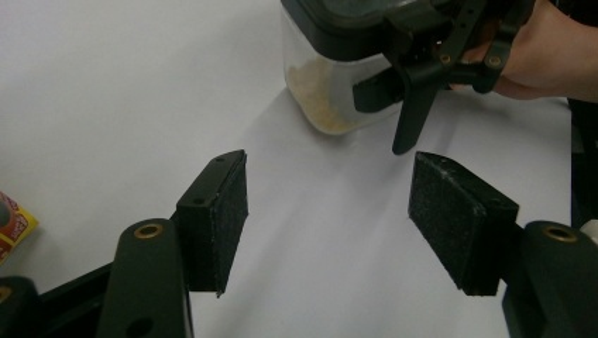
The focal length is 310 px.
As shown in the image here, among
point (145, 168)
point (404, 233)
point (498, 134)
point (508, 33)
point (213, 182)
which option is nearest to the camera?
point (213, 182)

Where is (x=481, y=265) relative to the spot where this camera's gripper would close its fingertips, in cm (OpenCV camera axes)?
(3.5, 2.2, -3.7)

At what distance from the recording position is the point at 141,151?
0.601 ft

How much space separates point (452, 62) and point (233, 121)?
0.447 ft

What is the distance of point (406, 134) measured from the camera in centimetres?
17.1

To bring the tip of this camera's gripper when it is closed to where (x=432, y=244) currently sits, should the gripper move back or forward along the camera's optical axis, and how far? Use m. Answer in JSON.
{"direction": "back", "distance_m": 0.020}

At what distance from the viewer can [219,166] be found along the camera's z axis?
0.306 ft

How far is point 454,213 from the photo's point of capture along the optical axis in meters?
0.080

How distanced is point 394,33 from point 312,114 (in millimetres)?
78

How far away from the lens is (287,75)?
0.698 ft

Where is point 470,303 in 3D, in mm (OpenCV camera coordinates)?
(107, 84, 189)

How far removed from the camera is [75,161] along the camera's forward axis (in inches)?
6.71

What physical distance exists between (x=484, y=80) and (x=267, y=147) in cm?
13.1

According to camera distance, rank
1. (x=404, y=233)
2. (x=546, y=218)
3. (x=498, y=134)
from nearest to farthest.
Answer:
(x=404, y=233) < (x=546, y=218) < (x=498, y=134)

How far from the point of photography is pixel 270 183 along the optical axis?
194mm

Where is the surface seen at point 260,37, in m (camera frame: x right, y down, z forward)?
(-0.033, -0.112, 0.259)

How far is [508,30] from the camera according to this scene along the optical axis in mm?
153

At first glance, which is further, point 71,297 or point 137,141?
point 137,141

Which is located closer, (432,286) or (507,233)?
(507,233)

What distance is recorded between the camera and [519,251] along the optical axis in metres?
0.068

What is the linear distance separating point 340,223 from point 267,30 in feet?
0.589

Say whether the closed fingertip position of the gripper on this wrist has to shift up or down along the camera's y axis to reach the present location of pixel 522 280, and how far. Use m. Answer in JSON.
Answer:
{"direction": "down", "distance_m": 0.022}

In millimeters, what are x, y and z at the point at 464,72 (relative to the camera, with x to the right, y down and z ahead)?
(85, -50, 156)

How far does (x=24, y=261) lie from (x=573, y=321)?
196 millimetres

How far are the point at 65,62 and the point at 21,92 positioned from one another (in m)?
0.032

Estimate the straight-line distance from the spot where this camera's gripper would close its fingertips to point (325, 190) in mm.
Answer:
91

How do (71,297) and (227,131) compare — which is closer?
(71,297)
